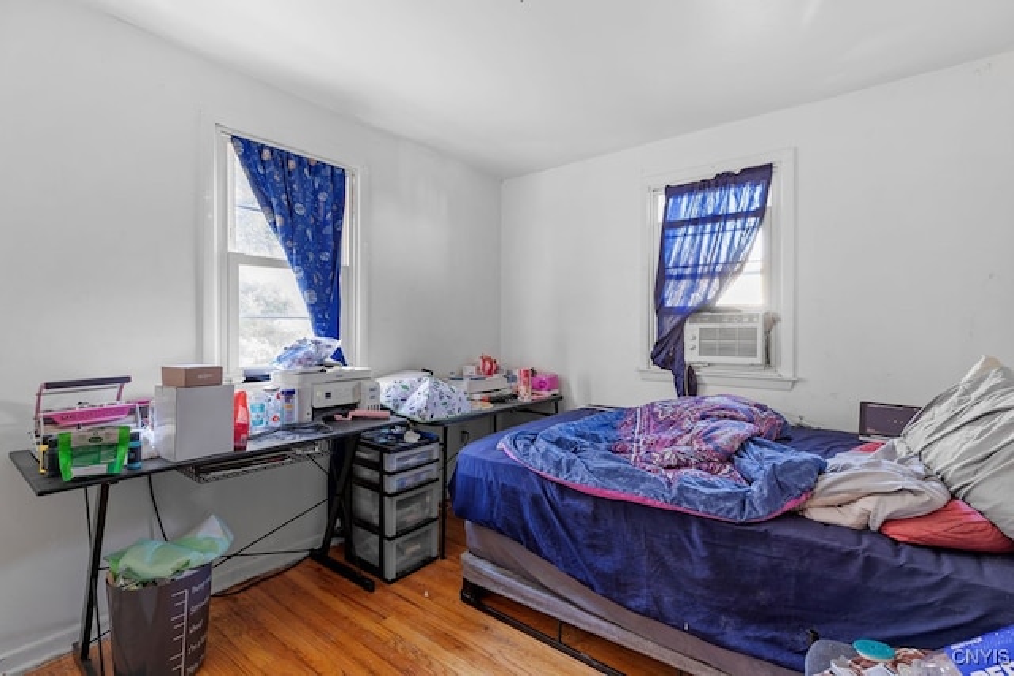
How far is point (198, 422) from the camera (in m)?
1.79
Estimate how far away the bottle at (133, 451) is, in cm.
170.1
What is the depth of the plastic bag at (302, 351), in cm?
238.5
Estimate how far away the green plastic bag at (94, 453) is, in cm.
156.4
